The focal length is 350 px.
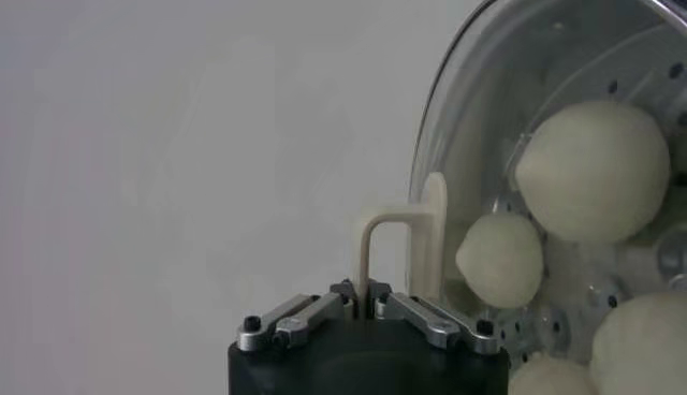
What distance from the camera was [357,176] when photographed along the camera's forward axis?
461mm

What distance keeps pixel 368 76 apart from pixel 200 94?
0.208 m

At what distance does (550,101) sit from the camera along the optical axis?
0.233m

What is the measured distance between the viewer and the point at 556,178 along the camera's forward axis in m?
0.178

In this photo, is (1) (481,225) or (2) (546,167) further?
(1) (481,225)

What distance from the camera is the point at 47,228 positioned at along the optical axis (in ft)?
1.424

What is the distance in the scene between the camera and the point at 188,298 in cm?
46.1

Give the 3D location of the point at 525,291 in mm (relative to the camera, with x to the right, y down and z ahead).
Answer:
(119, 61, 232)

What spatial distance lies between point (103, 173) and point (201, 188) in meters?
0.118

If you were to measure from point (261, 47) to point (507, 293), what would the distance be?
0.376 m

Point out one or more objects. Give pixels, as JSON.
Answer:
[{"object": "cover", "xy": [483, 98]}]

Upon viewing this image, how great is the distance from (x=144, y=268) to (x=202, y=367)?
0.161 meters

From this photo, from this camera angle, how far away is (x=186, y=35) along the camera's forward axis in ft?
1.363

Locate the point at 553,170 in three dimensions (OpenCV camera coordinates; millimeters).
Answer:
(107, -15, 180)

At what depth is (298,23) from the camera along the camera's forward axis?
1.404 feet

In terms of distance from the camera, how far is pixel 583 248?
0.213 meters

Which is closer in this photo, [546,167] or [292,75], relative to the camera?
[546,167]
